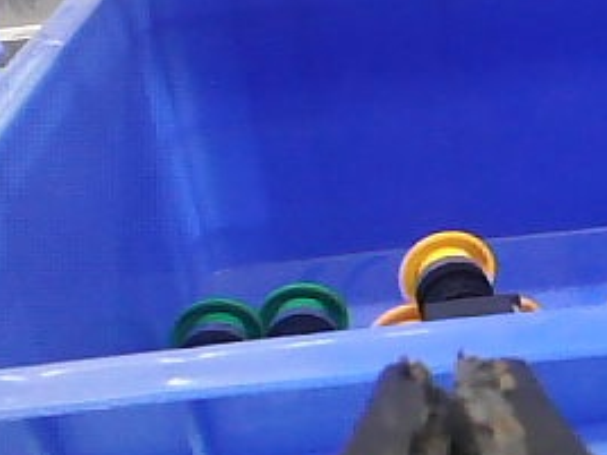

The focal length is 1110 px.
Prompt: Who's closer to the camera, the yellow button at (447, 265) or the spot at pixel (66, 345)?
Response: The spot at pixel (66, 345).

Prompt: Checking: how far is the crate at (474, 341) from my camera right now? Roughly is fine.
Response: 21 centimeters.

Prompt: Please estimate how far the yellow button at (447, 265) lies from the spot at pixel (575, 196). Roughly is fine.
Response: 13 centimeters.

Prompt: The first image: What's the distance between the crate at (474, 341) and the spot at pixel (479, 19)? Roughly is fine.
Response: 31 centimeters.

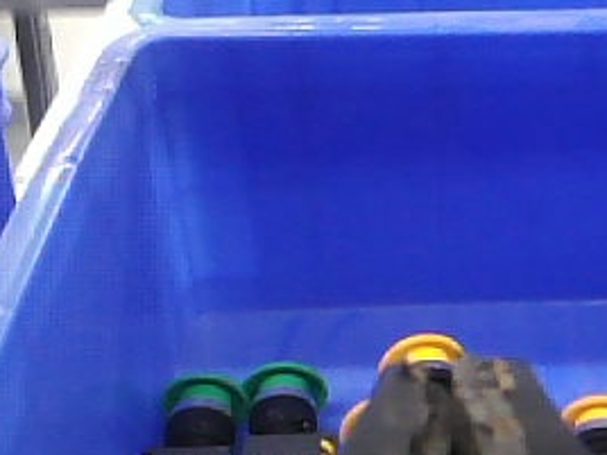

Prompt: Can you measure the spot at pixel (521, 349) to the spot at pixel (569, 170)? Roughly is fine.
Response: 9 centimeters.

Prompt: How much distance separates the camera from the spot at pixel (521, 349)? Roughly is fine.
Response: 55 centimeters.

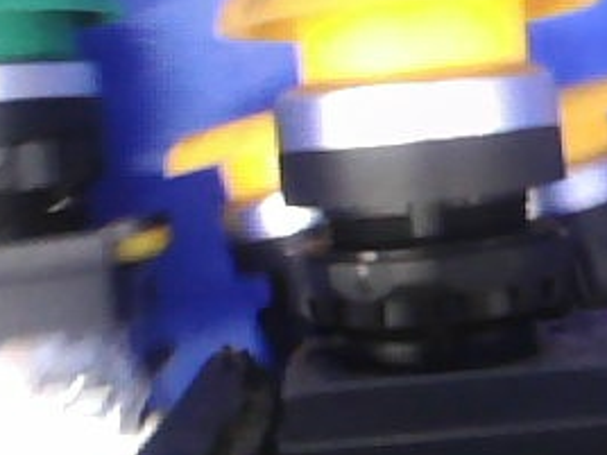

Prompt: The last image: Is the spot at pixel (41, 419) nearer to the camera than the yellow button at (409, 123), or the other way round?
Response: The yellow button at (409, 123).

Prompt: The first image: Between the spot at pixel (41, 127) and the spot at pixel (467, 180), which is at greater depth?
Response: The spot at pixel (467, 180).

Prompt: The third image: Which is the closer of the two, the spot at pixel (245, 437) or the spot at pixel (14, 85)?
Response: The spot at pixel (245, 437).

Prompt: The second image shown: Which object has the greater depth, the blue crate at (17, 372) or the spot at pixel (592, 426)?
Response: The spot at pixel (592, 426).

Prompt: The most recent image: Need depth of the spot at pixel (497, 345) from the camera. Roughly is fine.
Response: 11 centimeters.

